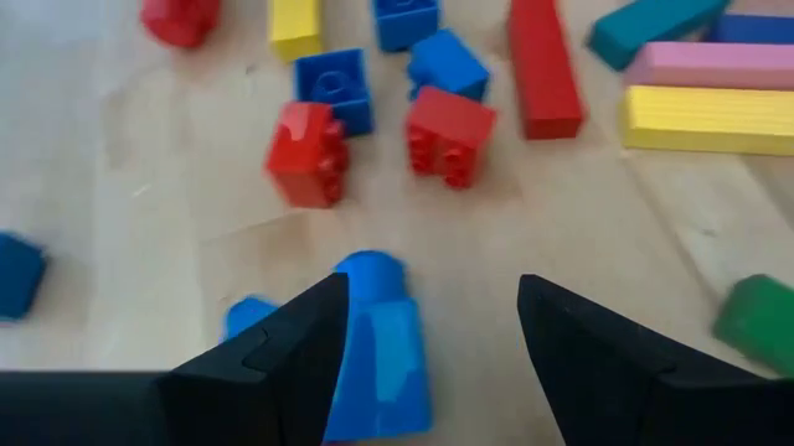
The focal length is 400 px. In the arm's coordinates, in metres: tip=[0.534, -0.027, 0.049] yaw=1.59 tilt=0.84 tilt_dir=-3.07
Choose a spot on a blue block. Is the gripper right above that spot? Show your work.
Blue block: pixel (379, 341)
Going straight down, the gripper lands at: (436, 336)
Error right in the image ~ -0.018 m
Error up in the image ~ -0.008 m
Image right, in the arm's axes = (cos(yaw), sin(yaw)) = (cos(1.59), sin(1.59)) = (-0.019, 1.000)
Image up, in the arm's axes = (-sin(yaw), cos(yaw)) = (-1.000, -0.019)
Move = error right * image right + error up * image up = -0.018 * (-0.019, 1.000) + (-0.008) * (-1.000, -0.019) = (0.008, -0.018) m
Goal = tip + move = (0.534, -0.027) + (0.008, -0.018) = (0.542, -0.045) m
Length of the move = sqrt(0.008**2 + (-0.018)**2) = 0.01970 m
Lined up (within 0.02 m)? 0.01970 < 0.02, so yes
